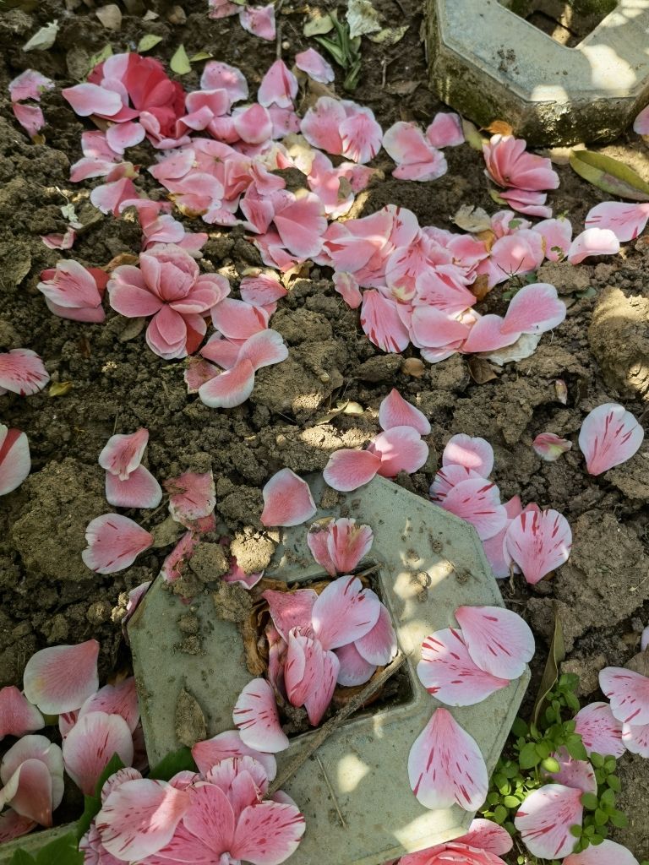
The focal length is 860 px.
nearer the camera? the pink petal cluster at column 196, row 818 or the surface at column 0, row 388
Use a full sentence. Of the pink petal cluster at column 196, row 818 and the surface at column 0, row 388, the lower depth value goes to the pink petal cluster at column 196, row 818.
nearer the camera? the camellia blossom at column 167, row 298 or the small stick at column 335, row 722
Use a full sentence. Of the camellia blossom at column 167, row 298 and the small stick at column 335, row 722, the lower depth value goes to the small stick.
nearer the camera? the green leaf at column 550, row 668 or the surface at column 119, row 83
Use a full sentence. Of the green leaf at column 550, row 668 and the surface at column 119, row 83, the lower depth value goes to the green leaf at column 550, row 668.
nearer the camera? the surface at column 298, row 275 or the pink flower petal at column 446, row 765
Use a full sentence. Of the surface at column 298, row 275 and the pink flower petal at column 446, row 765, the lower depth value goes to the pink flower petal at column 446, row 765.
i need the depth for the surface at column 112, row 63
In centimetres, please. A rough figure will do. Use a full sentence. The scene depth at the surface at column 112, row 63 is 55 cm.
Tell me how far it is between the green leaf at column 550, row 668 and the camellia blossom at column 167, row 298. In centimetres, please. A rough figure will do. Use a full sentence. In the real scene, the green leaf at column 550, row 668 and the camellia blossom at column 167, row 298 are separated by 28 cm, point to point.
